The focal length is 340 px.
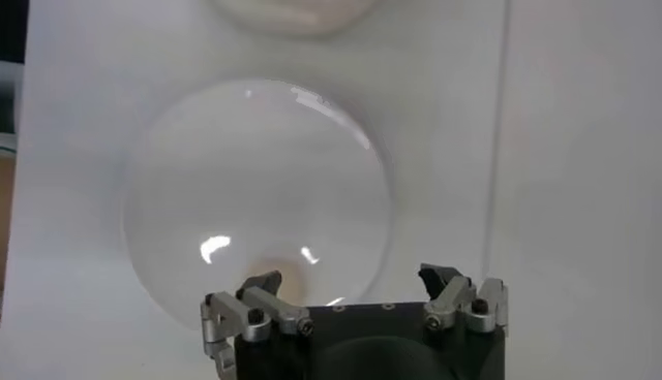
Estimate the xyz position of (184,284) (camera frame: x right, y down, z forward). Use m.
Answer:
(-0.180, 0.106, 0.410)

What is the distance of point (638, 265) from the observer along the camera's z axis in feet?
1.902

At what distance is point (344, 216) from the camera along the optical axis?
1.494 feet

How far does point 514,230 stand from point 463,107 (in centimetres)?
20.4

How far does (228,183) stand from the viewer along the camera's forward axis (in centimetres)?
41.7

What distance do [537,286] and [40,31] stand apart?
73.7 cm

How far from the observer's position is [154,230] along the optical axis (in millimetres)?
396

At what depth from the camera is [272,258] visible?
1.420 feet

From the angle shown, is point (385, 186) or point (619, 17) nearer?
point (385, 186)

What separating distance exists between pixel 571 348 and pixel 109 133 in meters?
0.738

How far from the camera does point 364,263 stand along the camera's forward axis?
18.28 inches

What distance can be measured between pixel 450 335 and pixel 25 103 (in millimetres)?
474

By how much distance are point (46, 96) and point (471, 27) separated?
0.553 m

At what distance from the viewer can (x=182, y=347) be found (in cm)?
41.3

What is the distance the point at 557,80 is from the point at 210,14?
519 mm

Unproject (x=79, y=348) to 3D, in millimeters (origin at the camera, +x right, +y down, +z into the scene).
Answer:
(-291, 174, 385)

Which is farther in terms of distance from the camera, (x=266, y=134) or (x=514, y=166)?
(x=514, y=166)

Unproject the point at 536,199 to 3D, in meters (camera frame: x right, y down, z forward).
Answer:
(0.317, 0.005, 0.530)

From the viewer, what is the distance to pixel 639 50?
56.6 centimetres

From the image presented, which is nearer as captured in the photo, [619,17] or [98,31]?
[98,31]

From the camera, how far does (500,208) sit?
1.684 feet

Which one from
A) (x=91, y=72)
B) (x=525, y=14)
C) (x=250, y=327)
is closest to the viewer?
(x=250, y=327)

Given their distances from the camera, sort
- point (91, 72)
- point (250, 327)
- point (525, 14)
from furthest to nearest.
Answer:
1. point (525, 14)
2. point (91, 72)
3. point (250, 327)
